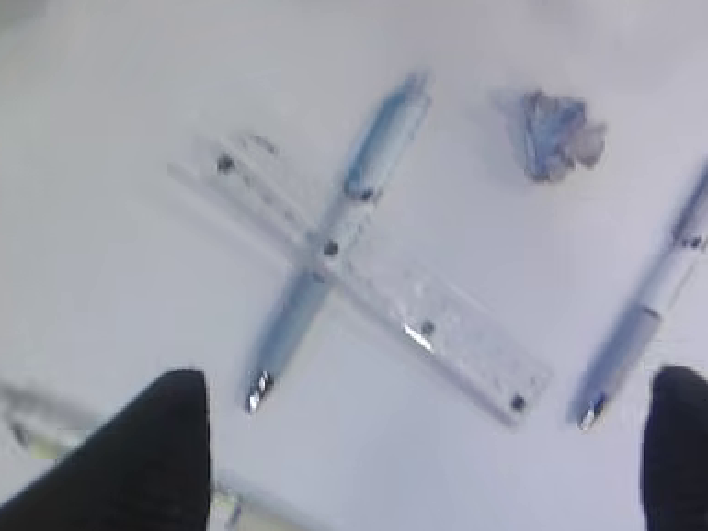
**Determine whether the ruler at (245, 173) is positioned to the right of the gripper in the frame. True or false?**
false

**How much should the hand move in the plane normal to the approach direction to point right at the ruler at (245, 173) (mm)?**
left by 66; down by 41

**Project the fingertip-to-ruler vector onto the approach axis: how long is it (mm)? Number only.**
215

